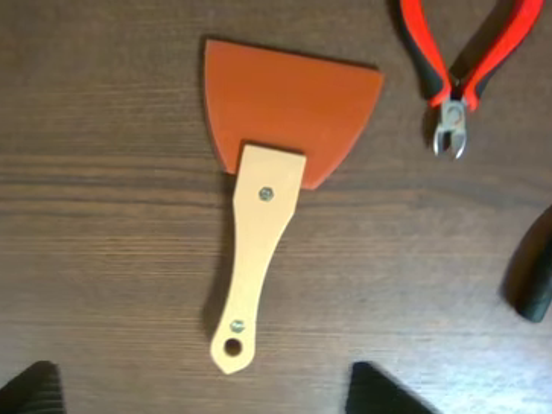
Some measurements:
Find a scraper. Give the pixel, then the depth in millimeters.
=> x=266, y=192, 270 millimetres
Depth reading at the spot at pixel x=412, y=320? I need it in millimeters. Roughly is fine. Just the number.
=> 298
